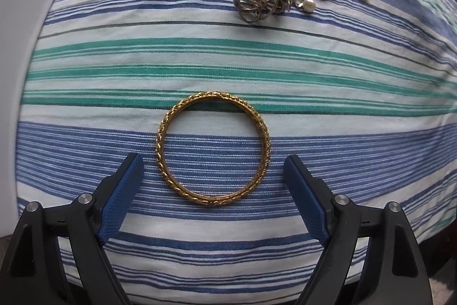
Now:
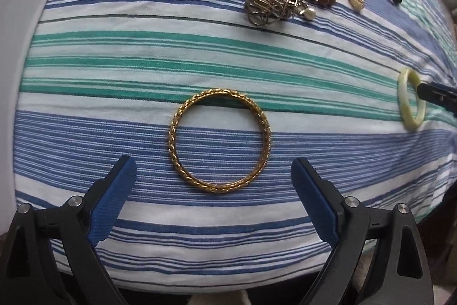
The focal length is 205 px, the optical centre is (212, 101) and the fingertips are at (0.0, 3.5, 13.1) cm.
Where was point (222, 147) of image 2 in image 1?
[215, 155]
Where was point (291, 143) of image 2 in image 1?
[296, 148]
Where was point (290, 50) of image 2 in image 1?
[289, 46]
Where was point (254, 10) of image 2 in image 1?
[246, 7]
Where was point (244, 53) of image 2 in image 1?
[237, 52]
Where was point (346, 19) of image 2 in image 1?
[351, 9]
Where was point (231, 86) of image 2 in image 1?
[223, 88]
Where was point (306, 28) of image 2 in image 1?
[307, 21]
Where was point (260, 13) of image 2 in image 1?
[252, 9]
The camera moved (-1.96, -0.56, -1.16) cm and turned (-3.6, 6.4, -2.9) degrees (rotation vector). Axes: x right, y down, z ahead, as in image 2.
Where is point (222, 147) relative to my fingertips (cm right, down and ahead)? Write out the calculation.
Same point in image 1: (215, 155)
Lens distortion: small
Without the rotation = (215, 155) rotated by (3.6, -6.4, 2.9) degrees = (190, 141)
Shift in x = 190 - 222 = -32 px
Pixels from centre = 190 - 212 = -22 px
Depth = (focal length * move right - pixels from centre * move ahead) / shift = (205 * (-1.96) - (-22) * (-1.16)) / (-32) = (-401.8 - 25.52) / (-32) = -427.32 / (-32) = 13.4 cm
Right of the camera = (x - centre x) * depth / focal length = (222 - 212) * 13.4 / 205 = 0.7 cm
Down from the camera = (y - centre y) * depth / focal length = (147 - 101) * 13.4 / 205 = 3.0 cm
From the fingertips = (right, down, depth) - fingertips = (0.7, 3.0, 13.4) - (0.0, 3.5, 13.1) = (0.7, -0.5, 0.3) cm
If I closed now, would that point be between the fingertips? yes
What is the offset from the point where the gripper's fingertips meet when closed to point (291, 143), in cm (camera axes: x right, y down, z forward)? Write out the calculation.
Same point in image 1: (296, 148)
Lens distortion: small
Without the rotation = (296, 148) rotated by (3.6, -6.4, 2.9) degrees = (267, 137)
Shift in x = 267 - 291 = -24 px
Pixels from centre = 267 - 212 = 55 px
Depth = (focal length * move right - pixels from centre * move ahead) / shift = (205 * (-1.96) - 55 * (-1.16)) / (-24) = (-401.8 - (-63.8)) / (-24) = -338 / (-24) = 14.1 cm
Right of the camera ≈ 5.8 cm
Down from the camera ≈ 3.1 cm
From the fingertips = (right, down, depth) - fingertips = (5.8, 3.1, 14.1) - (0.0, 3.5, 13.1) = (5.8, -0.4, 1.0) cm
If I closed now, would that point be between the fingertips? no
